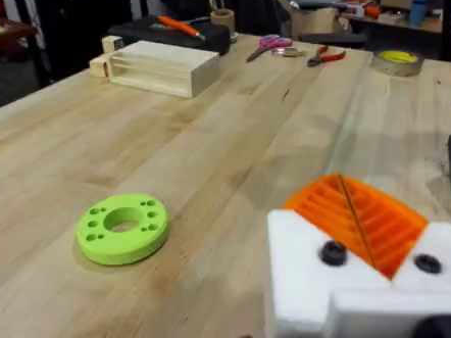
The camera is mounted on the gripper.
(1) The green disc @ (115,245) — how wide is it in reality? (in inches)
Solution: 3.3in, roughly.
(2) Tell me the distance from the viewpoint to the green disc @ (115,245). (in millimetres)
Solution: It's about 345mm away.
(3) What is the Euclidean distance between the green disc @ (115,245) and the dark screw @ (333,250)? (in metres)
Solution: Just about 0.272m.
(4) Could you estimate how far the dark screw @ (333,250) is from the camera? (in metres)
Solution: The depth is 0.126m.
